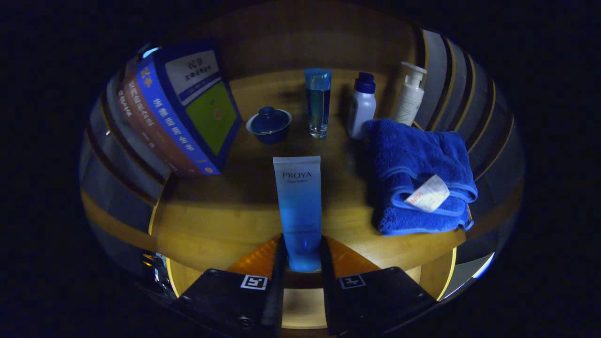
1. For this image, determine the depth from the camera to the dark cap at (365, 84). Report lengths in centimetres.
17.7 centimetres.
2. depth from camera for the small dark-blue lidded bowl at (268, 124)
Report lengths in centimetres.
25.2 centimetres.
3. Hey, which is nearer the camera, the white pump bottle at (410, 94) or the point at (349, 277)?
The point at (349, 277).
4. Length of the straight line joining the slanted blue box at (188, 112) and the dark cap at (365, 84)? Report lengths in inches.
10.0 inches.
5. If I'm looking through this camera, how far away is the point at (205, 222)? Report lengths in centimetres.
20.1 centimetres.
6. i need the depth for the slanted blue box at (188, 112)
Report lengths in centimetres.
14.3 centimetres.
